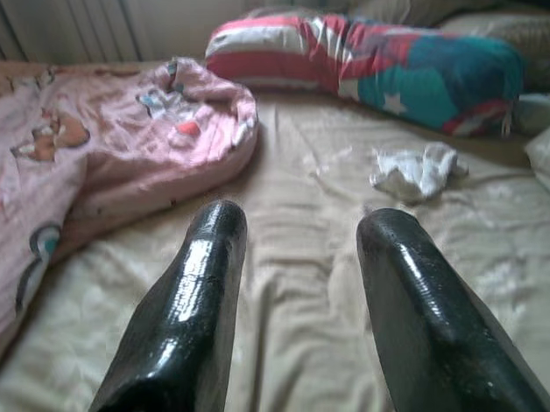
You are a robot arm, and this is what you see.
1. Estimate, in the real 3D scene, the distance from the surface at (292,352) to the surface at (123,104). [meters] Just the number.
0.779
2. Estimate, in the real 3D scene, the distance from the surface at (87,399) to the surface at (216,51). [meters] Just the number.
0.895
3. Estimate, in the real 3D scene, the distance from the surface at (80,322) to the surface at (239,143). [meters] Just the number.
0.406
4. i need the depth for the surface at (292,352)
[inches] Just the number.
15.4
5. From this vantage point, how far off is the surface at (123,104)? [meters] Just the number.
0.900
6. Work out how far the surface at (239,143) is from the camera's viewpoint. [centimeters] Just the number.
68.7
